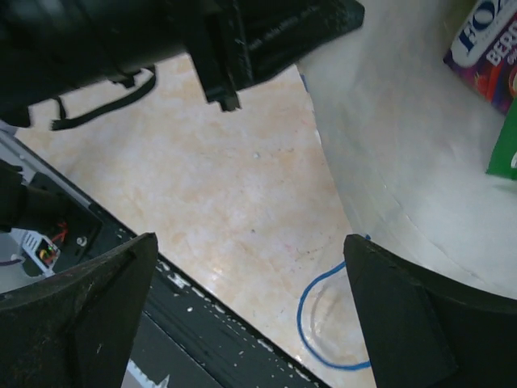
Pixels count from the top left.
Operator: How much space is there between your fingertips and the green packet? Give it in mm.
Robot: 228
